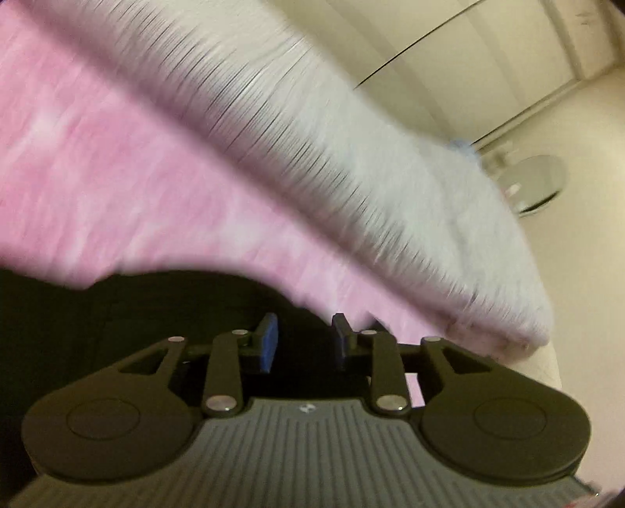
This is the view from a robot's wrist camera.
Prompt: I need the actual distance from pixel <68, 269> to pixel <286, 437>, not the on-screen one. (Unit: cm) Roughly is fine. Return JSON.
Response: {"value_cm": 23}

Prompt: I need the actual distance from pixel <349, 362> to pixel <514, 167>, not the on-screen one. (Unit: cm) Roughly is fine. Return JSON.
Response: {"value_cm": 194}

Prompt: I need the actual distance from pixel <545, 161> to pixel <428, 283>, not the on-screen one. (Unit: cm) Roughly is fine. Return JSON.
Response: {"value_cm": 157}

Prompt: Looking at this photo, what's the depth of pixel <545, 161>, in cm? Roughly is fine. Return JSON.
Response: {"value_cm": 129}

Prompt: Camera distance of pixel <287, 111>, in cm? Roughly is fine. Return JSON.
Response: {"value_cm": 34}

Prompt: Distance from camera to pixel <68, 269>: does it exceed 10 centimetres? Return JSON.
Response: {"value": true}

